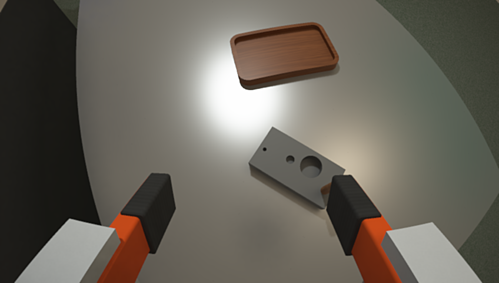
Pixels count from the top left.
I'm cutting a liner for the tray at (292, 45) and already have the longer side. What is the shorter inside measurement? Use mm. ~100 millimeters
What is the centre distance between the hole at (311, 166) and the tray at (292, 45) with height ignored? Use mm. ~227 millimeters
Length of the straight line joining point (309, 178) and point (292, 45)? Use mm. ~259 millimeters
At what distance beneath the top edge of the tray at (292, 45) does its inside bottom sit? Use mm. ~11 millimeters
